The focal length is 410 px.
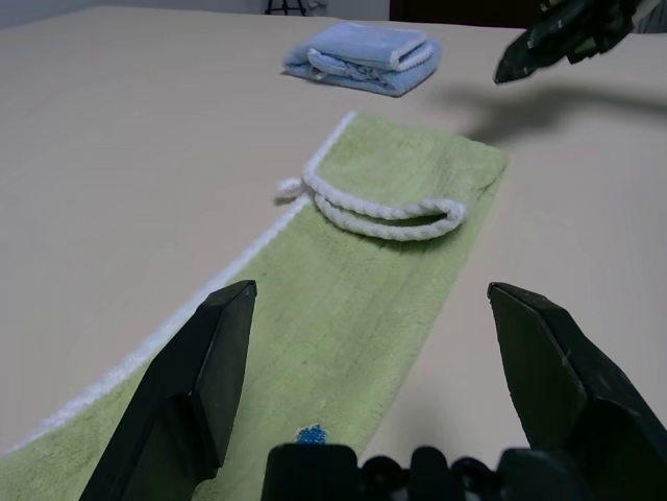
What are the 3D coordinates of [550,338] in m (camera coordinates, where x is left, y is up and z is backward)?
(-0.047, -0.017, -0.089)

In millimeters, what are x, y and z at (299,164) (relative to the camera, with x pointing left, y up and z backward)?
(24, 64, -285)

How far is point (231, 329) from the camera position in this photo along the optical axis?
96 mm

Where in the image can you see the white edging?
(383,229)

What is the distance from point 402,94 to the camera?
37.1 cm

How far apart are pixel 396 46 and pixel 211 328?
343 millimetres

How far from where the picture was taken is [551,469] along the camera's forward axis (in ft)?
0.200

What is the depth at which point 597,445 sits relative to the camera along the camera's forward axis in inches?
2.88

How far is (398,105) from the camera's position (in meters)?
0.355

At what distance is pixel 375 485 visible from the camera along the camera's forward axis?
67mm

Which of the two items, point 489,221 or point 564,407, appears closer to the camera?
point 564,407

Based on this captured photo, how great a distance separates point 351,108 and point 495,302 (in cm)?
27.4

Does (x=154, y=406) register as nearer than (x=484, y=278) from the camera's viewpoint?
Yes

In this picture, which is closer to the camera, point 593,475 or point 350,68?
point 593,475

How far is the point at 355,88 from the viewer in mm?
385

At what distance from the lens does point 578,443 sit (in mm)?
76

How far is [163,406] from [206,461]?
2.0 centimetres
